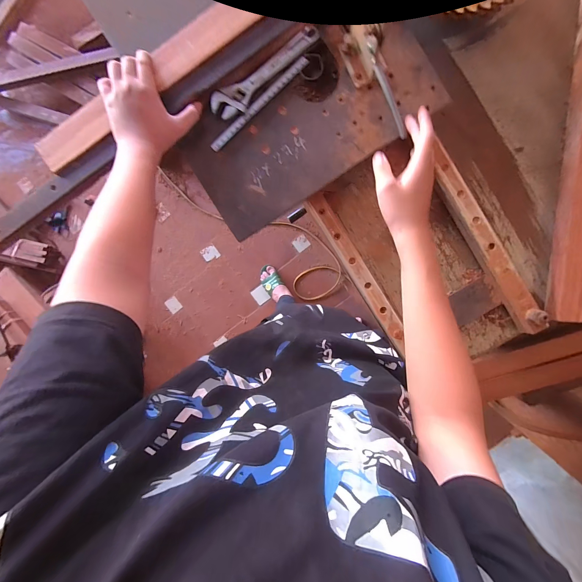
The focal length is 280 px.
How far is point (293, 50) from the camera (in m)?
0.428
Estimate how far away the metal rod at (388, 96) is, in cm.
39.7
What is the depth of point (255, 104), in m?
0.439
